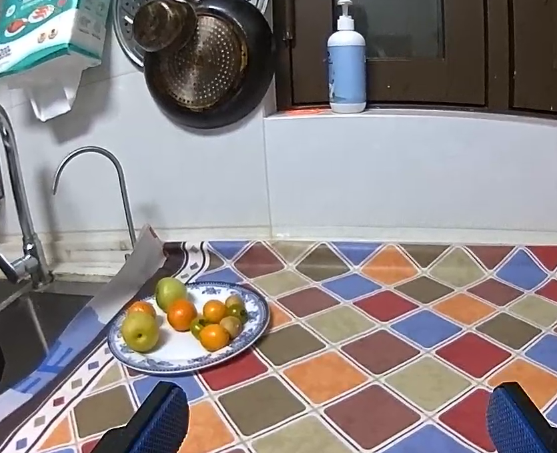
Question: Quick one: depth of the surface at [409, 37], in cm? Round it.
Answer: 63 centimetres

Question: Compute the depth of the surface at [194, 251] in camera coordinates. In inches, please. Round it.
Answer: 29 inches

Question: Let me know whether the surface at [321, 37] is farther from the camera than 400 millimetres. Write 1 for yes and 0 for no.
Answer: 1

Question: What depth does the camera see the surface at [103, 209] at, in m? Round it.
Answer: 0.78 metres

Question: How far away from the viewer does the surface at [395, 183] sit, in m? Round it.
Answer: 0.64 metres

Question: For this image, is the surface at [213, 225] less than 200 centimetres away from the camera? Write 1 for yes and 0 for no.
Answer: 1

